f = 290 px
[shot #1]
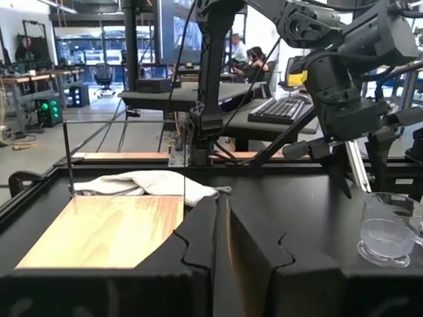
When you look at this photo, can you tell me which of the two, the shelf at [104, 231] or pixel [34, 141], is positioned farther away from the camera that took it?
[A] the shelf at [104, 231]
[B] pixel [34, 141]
B
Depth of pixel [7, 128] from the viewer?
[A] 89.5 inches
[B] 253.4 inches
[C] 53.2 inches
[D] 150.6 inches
D
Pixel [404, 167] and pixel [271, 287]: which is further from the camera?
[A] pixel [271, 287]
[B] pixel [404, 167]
B
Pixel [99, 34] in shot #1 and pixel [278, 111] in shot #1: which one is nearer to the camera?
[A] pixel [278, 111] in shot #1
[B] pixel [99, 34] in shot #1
A
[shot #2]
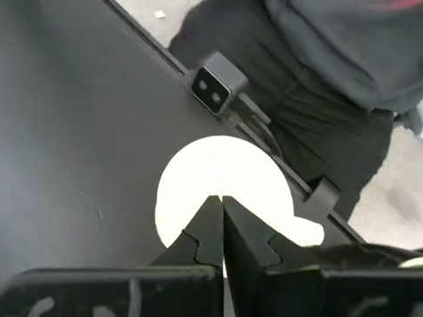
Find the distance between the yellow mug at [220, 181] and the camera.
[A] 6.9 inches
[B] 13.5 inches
A
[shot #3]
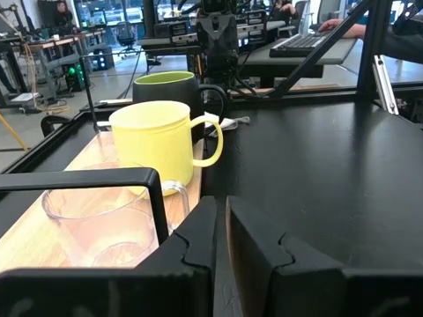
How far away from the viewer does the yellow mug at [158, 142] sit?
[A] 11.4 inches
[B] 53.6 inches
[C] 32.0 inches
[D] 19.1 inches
A
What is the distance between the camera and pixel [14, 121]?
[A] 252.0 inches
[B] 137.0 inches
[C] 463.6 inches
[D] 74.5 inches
B
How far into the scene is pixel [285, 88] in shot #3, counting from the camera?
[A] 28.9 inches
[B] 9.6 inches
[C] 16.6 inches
A
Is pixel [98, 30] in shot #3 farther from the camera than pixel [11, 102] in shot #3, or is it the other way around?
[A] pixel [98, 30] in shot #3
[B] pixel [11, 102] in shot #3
A
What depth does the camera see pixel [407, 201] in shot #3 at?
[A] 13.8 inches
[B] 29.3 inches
A
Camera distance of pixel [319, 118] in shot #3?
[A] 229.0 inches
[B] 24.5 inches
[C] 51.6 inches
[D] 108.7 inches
B
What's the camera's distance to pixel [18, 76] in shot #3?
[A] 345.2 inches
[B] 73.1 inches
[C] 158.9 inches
C
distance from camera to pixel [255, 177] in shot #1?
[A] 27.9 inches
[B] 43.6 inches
A
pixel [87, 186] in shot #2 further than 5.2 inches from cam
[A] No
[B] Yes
B
